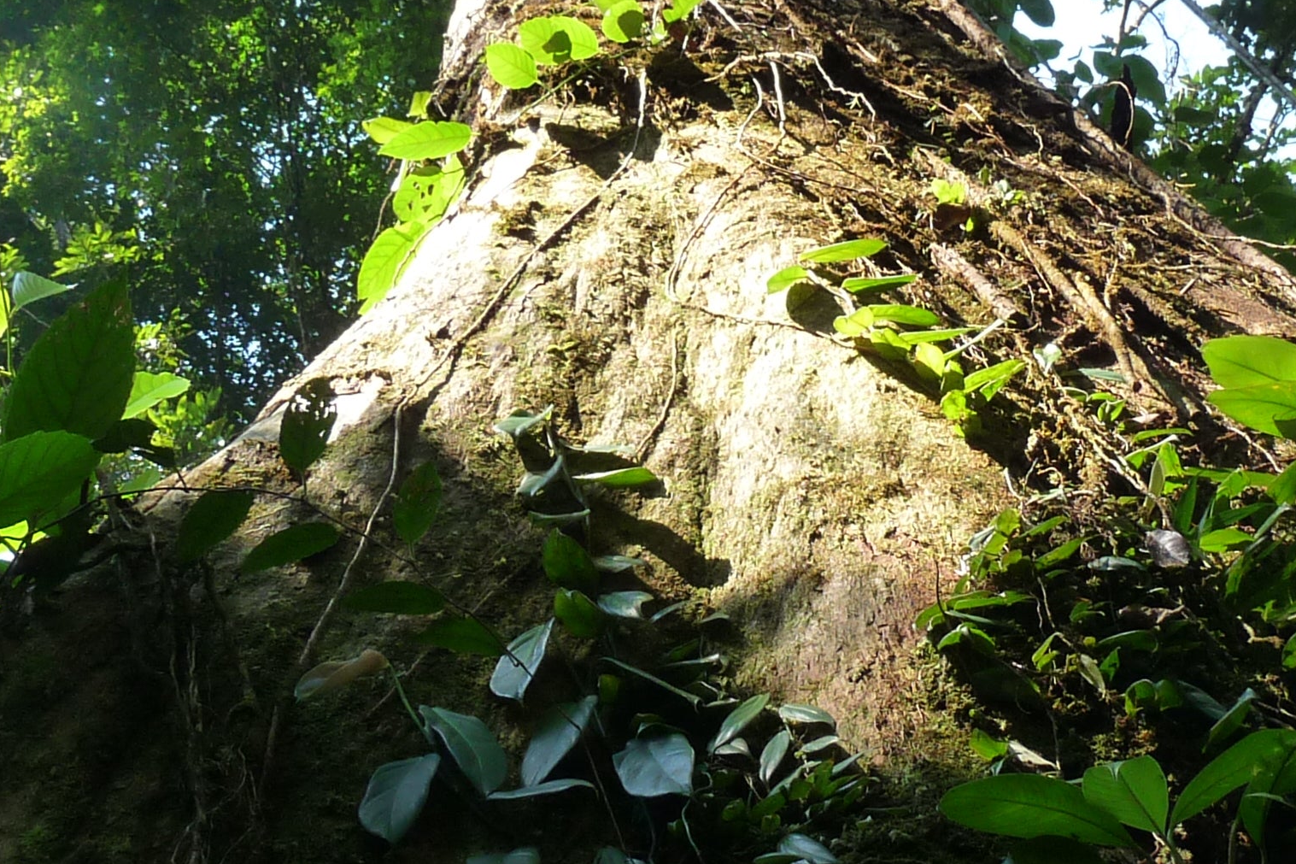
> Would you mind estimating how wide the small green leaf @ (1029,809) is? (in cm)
Approximately 4.0cm.
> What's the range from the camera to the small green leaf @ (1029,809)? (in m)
Estimated at 1.250m.
